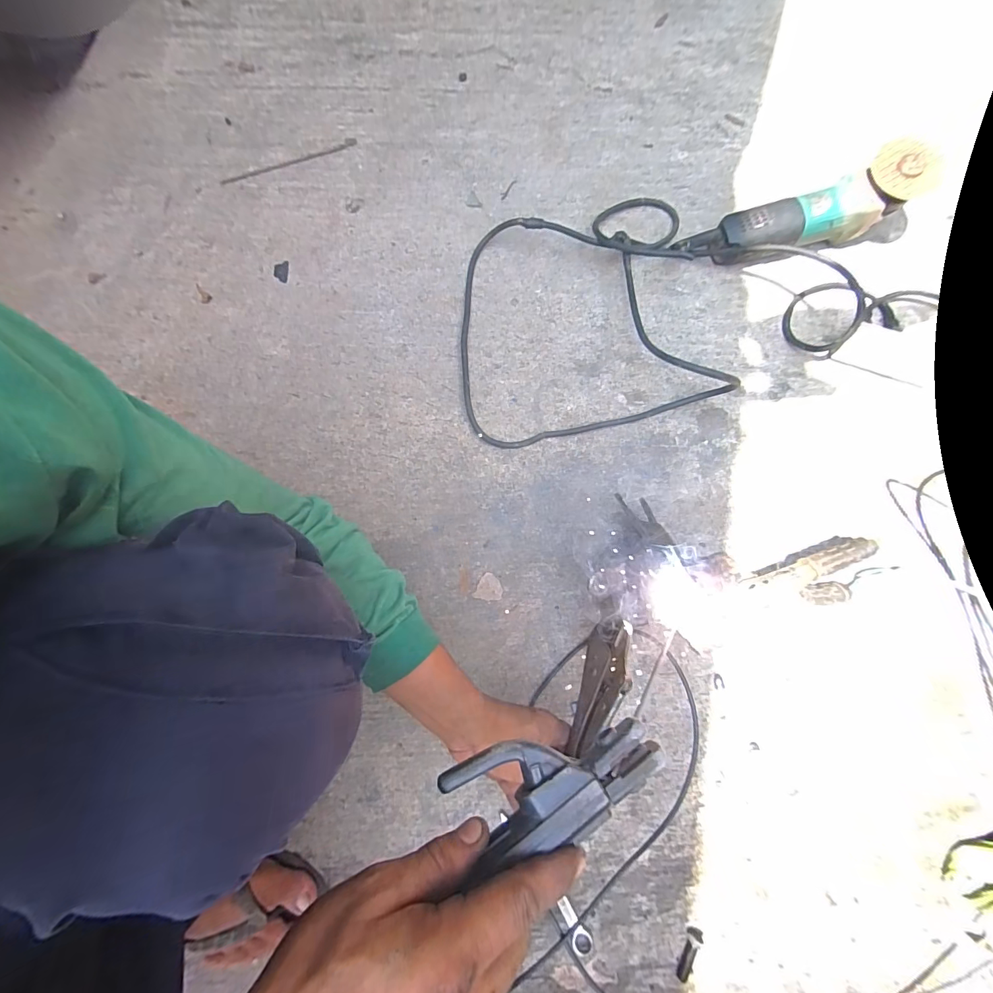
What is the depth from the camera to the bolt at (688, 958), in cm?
44.8
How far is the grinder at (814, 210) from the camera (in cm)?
58.4
